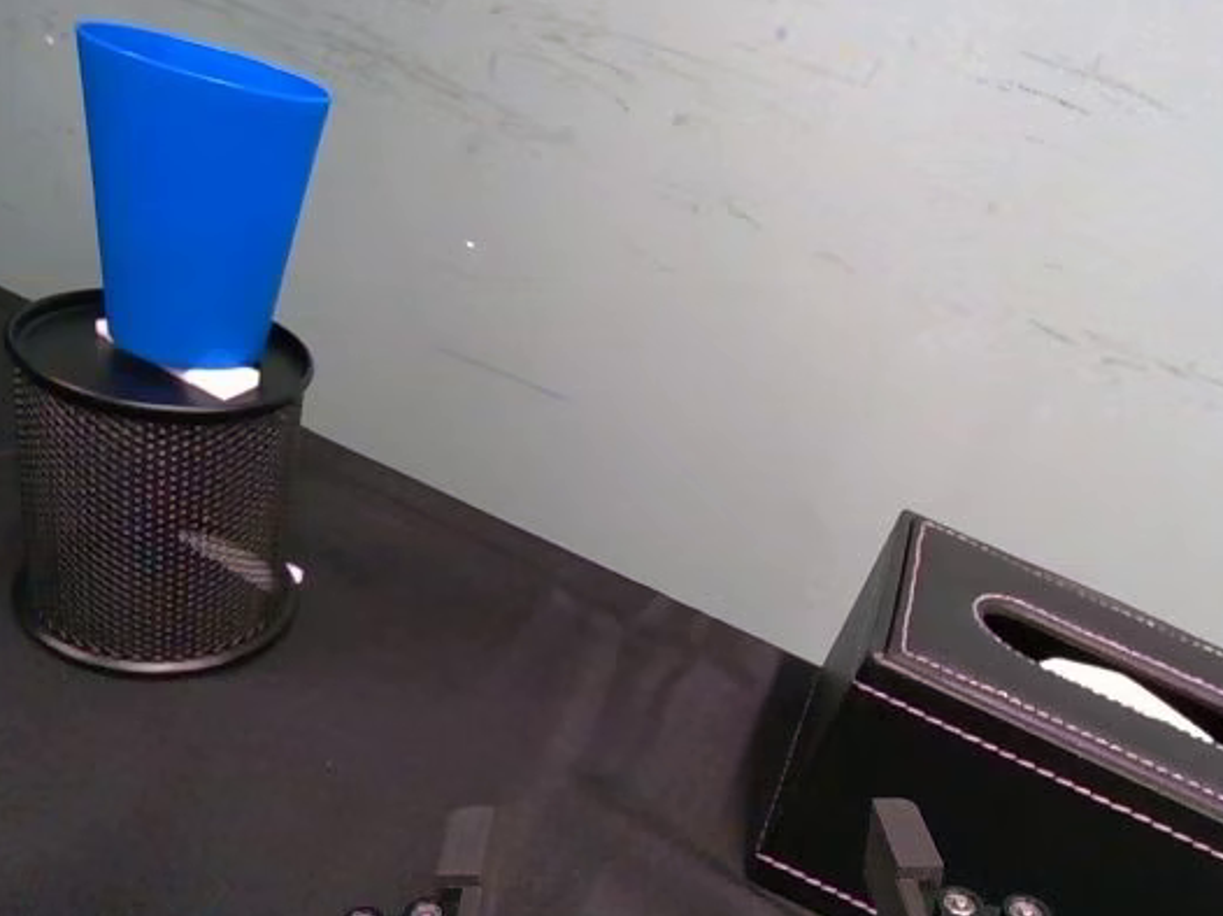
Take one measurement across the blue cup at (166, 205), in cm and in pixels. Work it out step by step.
Actual size ≈ 9.2 cm
Opposite edges: (129, 349), (208, 47)
Apparent size = √((208 - 129)² + (349 - 47)²) = 312 px
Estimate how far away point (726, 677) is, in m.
0.39
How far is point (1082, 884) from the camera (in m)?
0.26
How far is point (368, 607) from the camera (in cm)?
35.7
